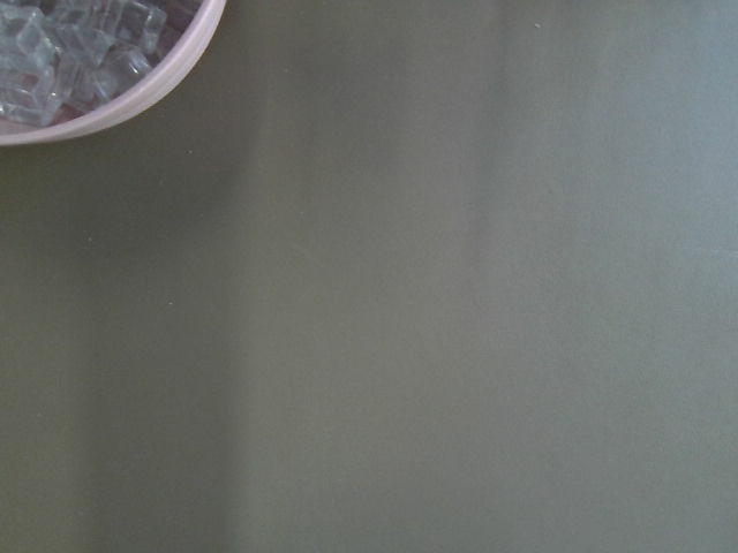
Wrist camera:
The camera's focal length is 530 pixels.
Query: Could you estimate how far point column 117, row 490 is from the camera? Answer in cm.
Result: 31.7 centimetres.
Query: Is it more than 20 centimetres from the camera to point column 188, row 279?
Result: Yep.
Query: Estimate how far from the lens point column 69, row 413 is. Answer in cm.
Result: 31.2 centimetres.
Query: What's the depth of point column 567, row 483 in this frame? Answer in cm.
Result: 33.4 centimetres.
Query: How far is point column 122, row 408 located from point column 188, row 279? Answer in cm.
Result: 8.6 centimetres.
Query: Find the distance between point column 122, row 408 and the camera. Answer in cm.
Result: 31.3 centimetres.
